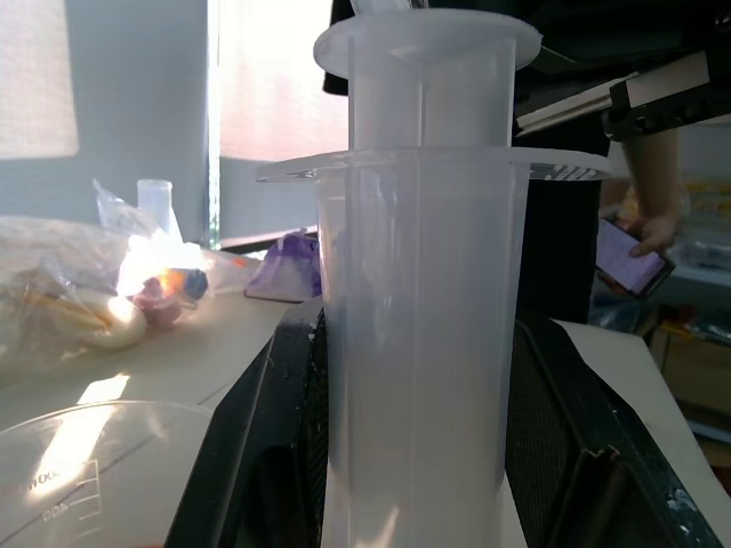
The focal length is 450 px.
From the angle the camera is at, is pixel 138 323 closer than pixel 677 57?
No

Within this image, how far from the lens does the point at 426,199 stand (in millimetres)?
69

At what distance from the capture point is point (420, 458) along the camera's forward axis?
0.264ft

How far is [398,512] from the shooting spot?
85mm

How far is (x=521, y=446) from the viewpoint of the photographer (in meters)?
0.075

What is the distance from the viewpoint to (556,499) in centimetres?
6.3

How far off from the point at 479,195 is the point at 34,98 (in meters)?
1.031

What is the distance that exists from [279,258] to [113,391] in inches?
11.43

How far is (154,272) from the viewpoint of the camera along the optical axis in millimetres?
483

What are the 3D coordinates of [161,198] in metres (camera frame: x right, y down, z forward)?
(-0.308, -0.119, 0.689)

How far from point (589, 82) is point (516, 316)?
0.246ft

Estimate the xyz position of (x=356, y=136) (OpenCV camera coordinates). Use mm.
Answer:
(-1, -24, 78)

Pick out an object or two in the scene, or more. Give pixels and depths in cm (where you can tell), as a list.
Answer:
- syringe (416, 343): 7.5 cm
- clear cup (79, 480)

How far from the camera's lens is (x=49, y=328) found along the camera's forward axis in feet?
1.336

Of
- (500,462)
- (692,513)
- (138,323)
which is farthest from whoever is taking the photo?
(138,323)

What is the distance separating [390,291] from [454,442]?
3.0cm

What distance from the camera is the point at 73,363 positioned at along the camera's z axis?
41.0cm
